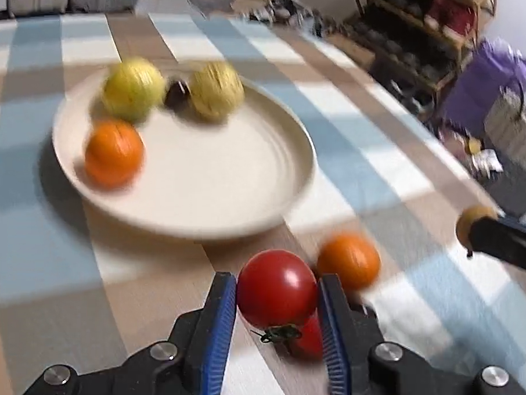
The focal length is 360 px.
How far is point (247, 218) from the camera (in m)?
0.240
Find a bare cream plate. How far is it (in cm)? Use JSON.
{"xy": [222, 180], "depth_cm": 26.1}
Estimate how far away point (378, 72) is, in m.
1.680
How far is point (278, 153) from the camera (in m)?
0.300
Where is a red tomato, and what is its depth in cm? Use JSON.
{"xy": [277, 288], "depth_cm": 11.6}
